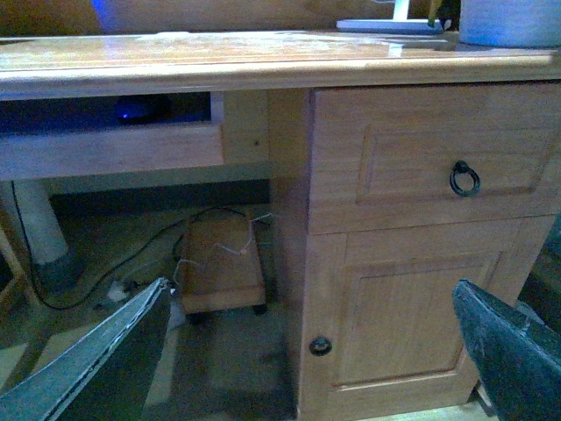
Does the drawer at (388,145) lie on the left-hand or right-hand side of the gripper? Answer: right
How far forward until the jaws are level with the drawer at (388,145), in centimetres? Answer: 34.2
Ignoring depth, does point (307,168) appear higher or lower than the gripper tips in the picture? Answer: higher
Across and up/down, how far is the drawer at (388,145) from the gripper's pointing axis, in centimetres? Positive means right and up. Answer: (12.5, -7.2)
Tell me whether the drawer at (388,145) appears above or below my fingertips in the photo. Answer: above
